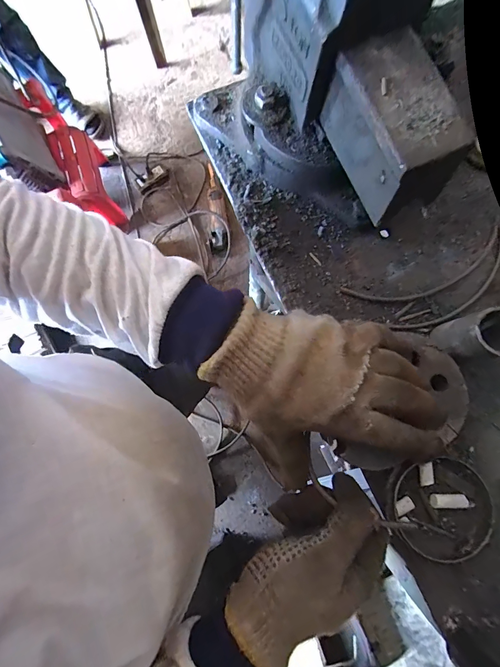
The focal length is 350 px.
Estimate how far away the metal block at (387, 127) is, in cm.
28.2
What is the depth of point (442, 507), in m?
0.313
